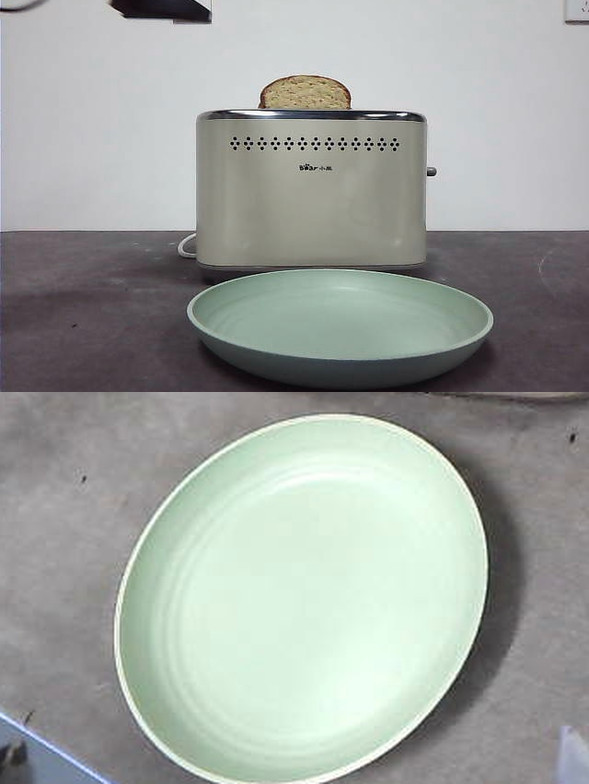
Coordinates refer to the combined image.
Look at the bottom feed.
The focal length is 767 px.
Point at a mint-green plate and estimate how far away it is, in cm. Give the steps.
Pixel: (307, 597)
Edge pixels: (167, 758), (433, 447)
Size in the image = sqrt((433 - 167)**2 + (758 - 447)**2) = 409 px
Physical size ~ 19.7 cm
Distance = focal length * physical size / size in the image = 767 * 19.7 / 409 = 36.9 cm
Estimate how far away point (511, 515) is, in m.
0.369
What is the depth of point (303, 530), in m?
0.409
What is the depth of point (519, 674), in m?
0.341
